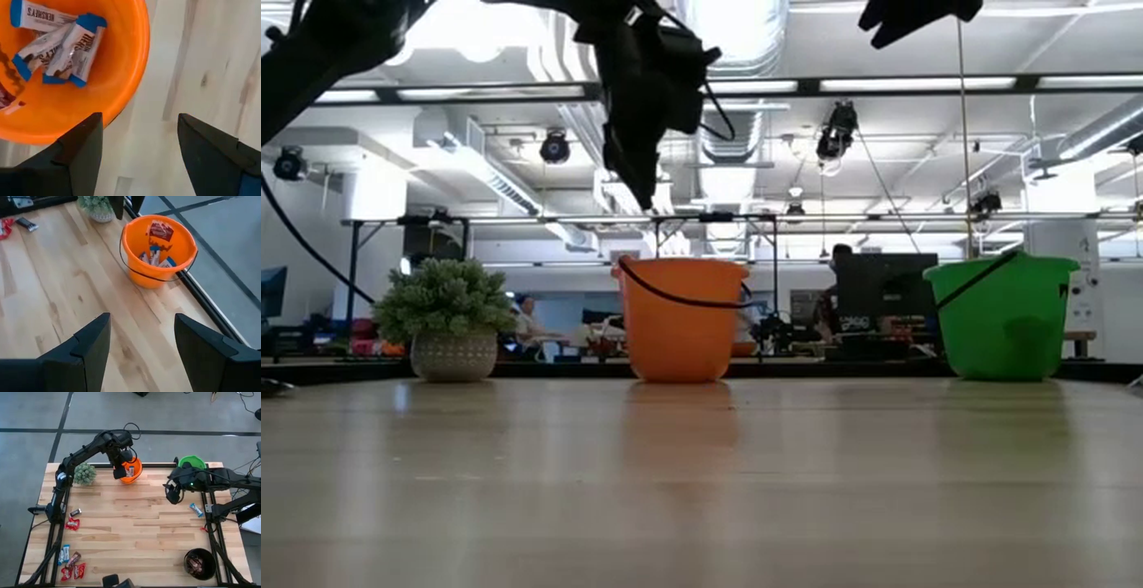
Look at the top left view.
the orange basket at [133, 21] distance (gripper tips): 3.6 inches.
